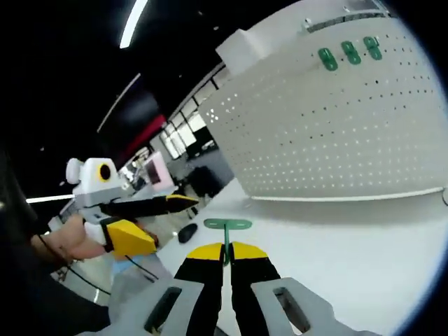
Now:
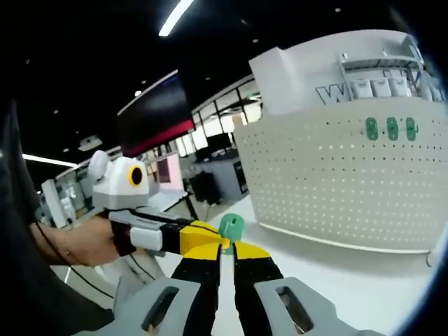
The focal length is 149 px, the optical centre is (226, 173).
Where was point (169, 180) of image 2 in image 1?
[159, 180]
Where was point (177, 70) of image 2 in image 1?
[140, 72]
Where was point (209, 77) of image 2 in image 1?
[181, 74]
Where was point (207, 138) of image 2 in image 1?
[194, 133]
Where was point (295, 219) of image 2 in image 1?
[284, 182]
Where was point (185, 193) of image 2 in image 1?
[176, 187]
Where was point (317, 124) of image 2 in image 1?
[271, 74]
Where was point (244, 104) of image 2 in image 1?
hidden
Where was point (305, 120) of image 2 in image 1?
[258, 74]
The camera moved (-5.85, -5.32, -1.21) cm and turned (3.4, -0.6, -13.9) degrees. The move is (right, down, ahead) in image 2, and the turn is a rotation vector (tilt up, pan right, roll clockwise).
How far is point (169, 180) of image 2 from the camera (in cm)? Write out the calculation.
Same point in image 1: (159, 180)
Lens distortion: too large to triangulate
Estimated depth ≈ 89.0 cm
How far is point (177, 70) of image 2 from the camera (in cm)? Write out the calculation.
Same point in image 1: (140, 72)
Lens distortion: too large to triangulate
Estimated depth ≈ 57.6 cm
